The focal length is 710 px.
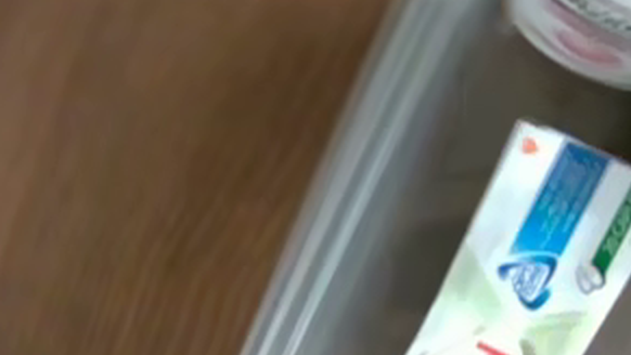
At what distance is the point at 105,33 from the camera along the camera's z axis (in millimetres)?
281

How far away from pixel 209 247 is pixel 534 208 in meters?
0.124

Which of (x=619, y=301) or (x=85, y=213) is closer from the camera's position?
(x=619, y=301)

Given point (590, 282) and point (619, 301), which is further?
point (619, 301)

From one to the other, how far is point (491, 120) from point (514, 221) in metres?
0.047

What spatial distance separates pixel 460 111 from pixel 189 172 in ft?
0.342

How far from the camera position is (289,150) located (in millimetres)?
263

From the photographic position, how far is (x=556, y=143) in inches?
8.23

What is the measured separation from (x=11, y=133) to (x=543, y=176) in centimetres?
20.9

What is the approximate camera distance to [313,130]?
0.855ft

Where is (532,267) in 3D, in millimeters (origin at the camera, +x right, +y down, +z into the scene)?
(66, 27, 210)

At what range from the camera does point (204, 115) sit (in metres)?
0.271

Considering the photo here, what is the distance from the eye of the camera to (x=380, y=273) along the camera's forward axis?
0.255 m

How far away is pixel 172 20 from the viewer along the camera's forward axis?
0.897 ft

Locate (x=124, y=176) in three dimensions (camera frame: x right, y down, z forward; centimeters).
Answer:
(-7.5, 0.0, 28.0)

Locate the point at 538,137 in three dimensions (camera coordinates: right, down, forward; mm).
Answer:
(66, -12, 210)

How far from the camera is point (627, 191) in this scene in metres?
0.206

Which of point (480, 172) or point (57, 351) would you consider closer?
point (480, 172)

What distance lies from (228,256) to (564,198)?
0.414ft

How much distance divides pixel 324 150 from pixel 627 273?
0.111 metres

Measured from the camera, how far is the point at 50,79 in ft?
0.942

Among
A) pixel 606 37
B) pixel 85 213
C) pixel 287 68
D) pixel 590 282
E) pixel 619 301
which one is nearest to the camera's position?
pixel 606 37

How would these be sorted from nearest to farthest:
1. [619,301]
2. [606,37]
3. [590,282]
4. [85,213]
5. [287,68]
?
[606,37]
[590,282]
[619,301]
[287,68]
[85,213]
